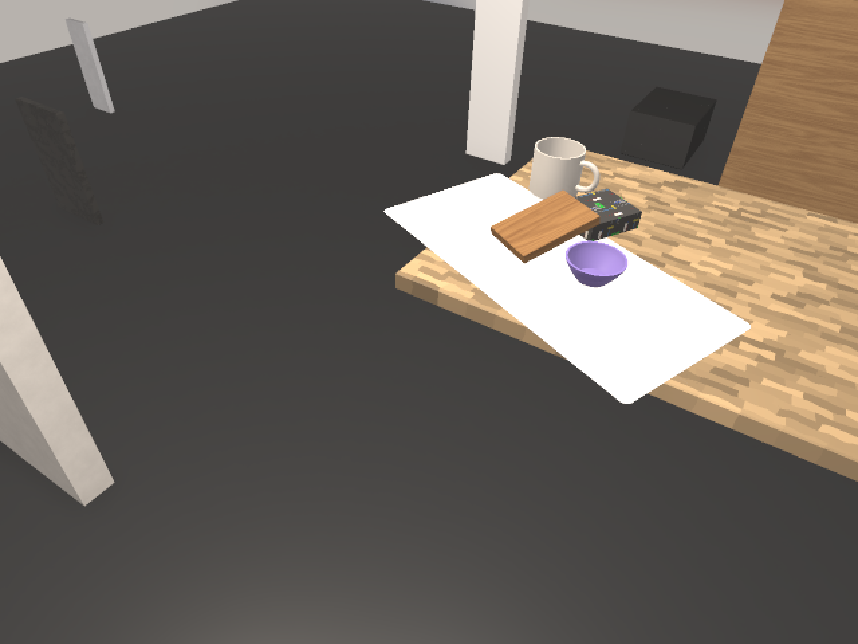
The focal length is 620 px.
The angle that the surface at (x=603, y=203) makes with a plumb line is 90 degrees.
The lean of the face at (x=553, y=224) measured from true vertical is 76 degrees.
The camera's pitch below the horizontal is 40 degrees.
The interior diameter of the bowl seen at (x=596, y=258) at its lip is 80 millimetres.
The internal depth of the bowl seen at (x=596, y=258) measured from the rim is 32 millimetres.
